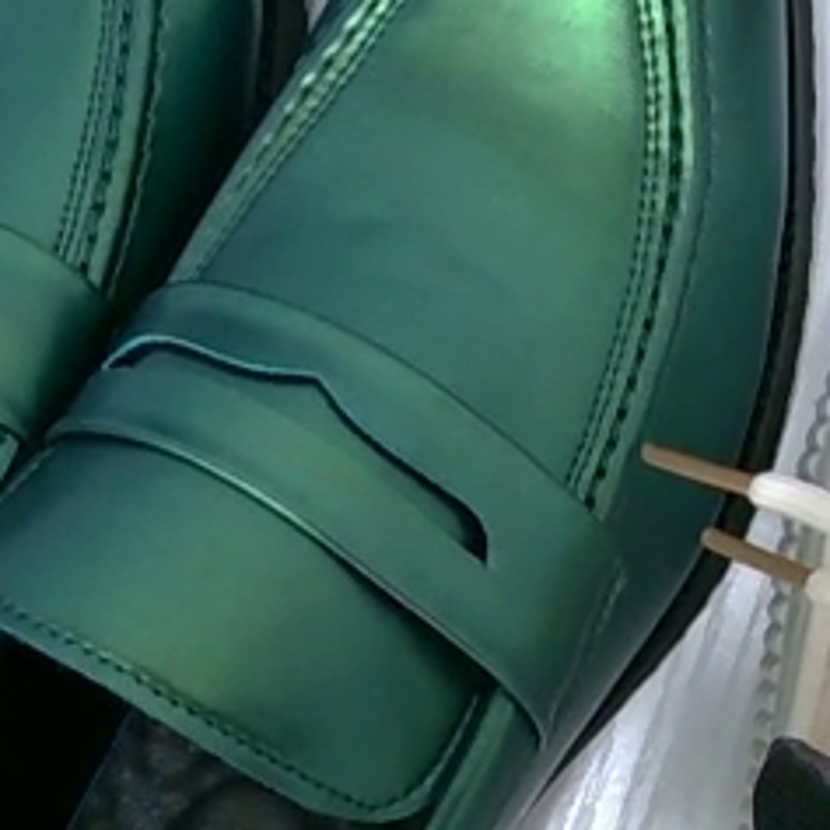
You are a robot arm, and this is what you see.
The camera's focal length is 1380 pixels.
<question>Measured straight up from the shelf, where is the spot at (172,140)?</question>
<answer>4.5 centimeters.</answer>
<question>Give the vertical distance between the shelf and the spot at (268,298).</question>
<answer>6.8 centimeters.</answer>
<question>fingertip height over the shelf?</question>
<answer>11.7 centimeters.</answer>
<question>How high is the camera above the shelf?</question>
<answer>25.6 centimeters.</answer>
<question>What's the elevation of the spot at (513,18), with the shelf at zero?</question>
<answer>5.3 centimeters.</answer>
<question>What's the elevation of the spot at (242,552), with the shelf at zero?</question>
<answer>8.5 centimeters.</answer>
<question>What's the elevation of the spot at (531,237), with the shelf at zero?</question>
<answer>5.5 centimeters.</answer>
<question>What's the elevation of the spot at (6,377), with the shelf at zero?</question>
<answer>7.3 centimeters.</answer>
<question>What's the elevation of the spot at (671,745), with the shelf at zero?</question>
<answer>0.0 centimeters.</answer>
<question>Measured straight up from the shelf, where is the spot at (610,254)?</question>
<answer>5.0 centimeters.</answer>
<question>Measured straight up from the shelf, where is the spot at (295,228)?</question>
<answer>6.2 centimeters.</answer>
